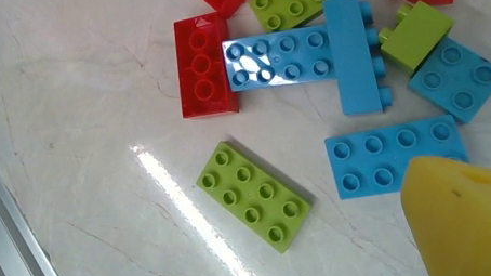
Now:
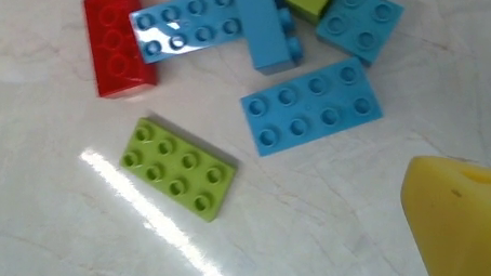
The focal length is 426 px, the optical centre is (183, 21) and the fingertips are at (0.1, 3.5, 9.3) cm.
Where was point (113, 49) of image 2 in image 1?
[200, 73]
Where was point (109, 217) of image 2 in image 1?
[181, 230]
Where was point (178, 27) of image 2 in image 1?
[268, 61]
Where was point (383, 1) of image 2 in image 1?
[485, 63]
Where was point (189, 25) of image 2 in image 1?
[279, 60]
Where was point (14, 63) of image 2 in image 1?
[100, 70]
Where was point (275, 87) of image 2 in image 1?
[361, 133]
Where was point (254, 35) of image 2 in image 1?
[346, 80]
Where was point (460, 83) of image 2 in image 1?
out of view
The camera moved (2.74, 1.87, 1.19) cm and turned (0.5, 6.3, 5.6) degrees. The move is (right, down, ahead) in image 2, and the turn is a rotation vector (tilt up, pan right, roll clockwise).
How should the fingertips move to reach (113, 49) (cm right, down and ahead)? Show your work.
Same point in image 1: (200, 73)
Lens distortion: small
Corrected for the turn = (200, 73) rotated by (-0.5, -6.3, -5.6) degrees = (158, 77)
Parallax in x = 158 - 113 = 45 px
Pixels from centre = 158 - 183 = -25 px
Depth = (focal length * move right - pixels from centre * move ahead) / parallax = (426 * 2.74 - (-25) * 1.19) / 45 = (1167.24 - (-29.75)) / 45 = 1196.99 / 45 = 26.6 cm
Right of the camera = (x - centre x) * depth / focal length = (113 - 183) * 26.6 / 426 = -4.4 cm
Down from the camera = (y - centre y) * depth / focal length = (49 - 21) * 26.6 / 426 = 1.7 cm
From the fingertips = (right, down, depth) - fingertips = (-4.4, 1.7, 26.6) - (0.1, 3.5, 9.3) = (-4.5, -1.8, 17.3) cm
Would closing now pinch that exact spot? no
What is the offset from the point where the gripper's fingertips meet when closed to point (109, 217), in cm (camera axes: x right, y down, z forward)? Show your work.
Same point in image 1: (181, 230)
Lens distortion: small
Corrected for the turn = (181, 230) rotated by (-0.5, -6.3, -5.6) degrees = (155, 237)
Parallax in x = 155 - 109 = 46 px
Pixels from centre = 155 - 183 = -28 px
Depth = (focal length * move right - pixels from centre * move ahead) / parallax = (426 * 2.74 - (-28) * 1.19) / 46 = (1167.24 - (-33.32)) / 46 = 1200.56 / 46 = 26.1 cm
Right of the camera = (x - centre x) * depth / focal length = (109 - 183) * 26.1 / 426 = -4.5 cm
Down from the camera = (y - centre y) * depth / focal length = (217 - 21) * 26.1 / 426 = 12.0 cm
From the fingertips = (right, down, depth) - fingertips = (-4.5, 12.0, 26.1) - (0.1, 3.5, 9.3) = (-4.6, 8.5, 16.8) cm
Would closing now pinch that exact spot? no
